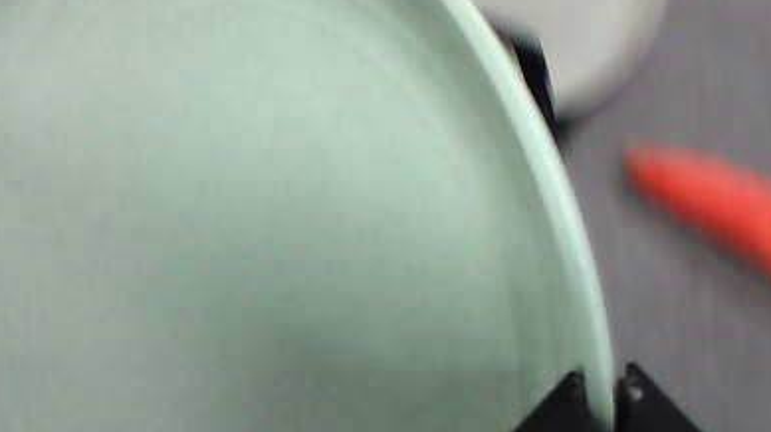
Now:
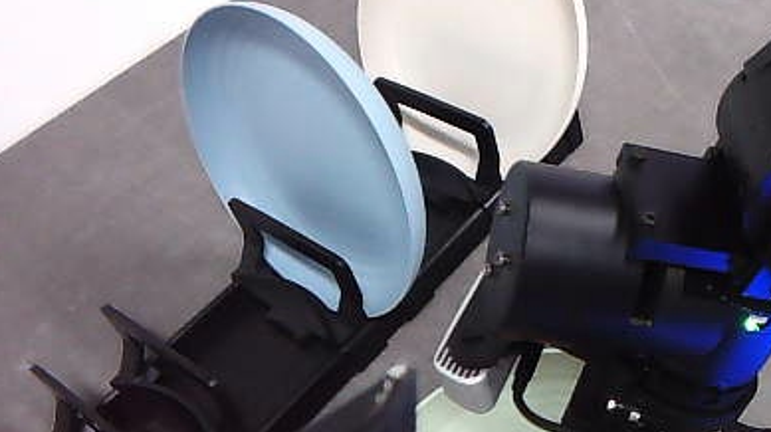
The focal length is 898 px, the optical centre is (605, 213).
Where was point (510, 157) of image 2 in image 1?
[557, 77]
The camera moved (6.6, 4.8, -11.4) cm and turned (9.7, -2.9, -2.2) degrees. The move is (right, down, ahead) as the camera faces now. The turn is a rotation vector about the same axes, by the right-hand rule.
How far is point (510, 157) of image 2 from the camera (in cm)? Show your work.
Same point in image 1: (557, 77)
Lens distortion: small
With the camera's turn undone = (557, 77) rotated by (-9.7, 2.9, 2.2) degrees = (605, 229)
Disparity in x = 605 - 510 = 95 px
Pixels from centre = 605 - 605 = 0 px
Depth = (focal length × move right - pixels from centre × move ahead) / disparity = (898 × 6.6 - 0 × (-11.4)) / 95 = (5926.8 - 0) / 95 = 5926.8 / 95 = 62.4 cm
